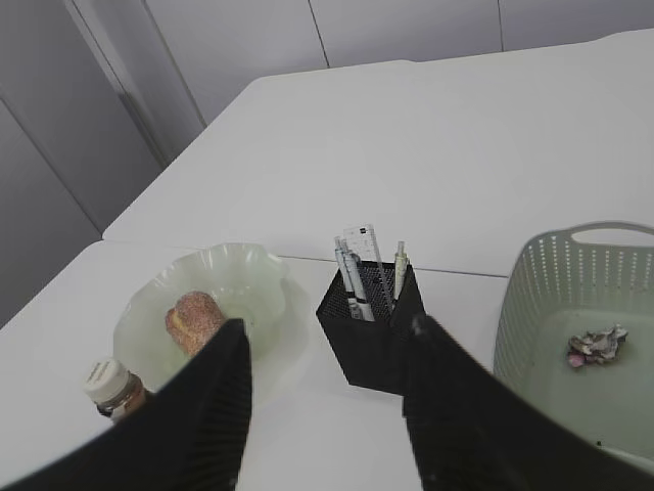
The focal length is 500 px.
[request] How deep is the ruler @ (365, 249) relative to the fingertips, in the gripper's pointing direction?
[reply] 12.7 in forward.
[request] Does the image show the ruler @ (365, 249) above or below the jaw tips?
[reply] In the image, the ruler @ (365, 249) is above the jaw tips.
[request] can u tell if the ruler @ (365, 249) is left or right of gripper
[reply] Right, as far as I can tell.
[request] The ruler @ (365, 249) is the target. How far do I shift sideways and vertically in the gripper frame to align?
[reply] Move the gripper 1.8 in right and 5.7 in down.
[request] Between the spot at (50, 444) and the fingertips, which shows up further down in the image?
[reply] In the image, the spot at (50, 444) appears further down.
